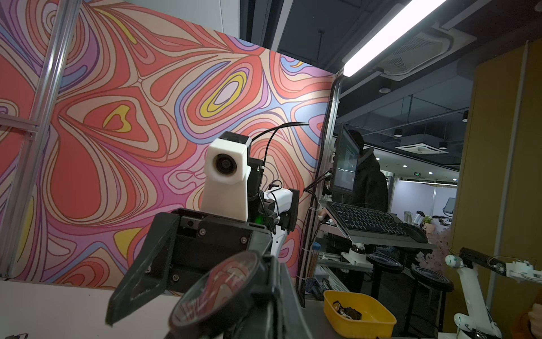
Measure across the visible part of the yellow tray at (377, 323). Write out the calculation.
True span ~ 24.6 cm
Opposite edges: (324, 312), (396, 319)
Span in pixels = sqrt((396 - 324)**2 + (319 - 312)**2) = 72 px
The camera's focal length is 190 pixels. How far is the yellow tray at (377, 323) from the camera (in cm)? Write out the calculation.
Distance = focal length * true span / span in pixels = 190 * 24.6 / 72 = 64.9 cm
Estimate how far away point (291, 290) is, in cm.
7.3
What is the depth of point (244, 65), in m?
0.756
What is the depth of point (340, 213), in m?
0.629
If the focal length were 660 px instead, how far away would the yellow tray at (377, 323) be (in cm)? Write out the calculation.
Distance = focal length * true span / span in pixels = 660 * 24.6 / 72 = 225.5 cm
